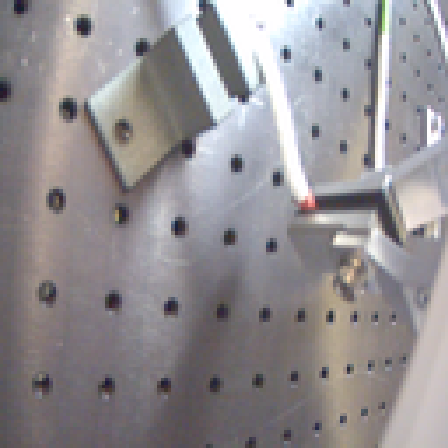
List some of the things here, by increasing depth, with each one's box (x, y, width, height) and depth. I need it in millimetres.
- metal angle bracket: [88, 4, 174, 185], 116 mm
- metal screw: [116, 119, 17, 25], 136 mm
- metal angle bracket: [424, 105, 20, 42], 276 mm

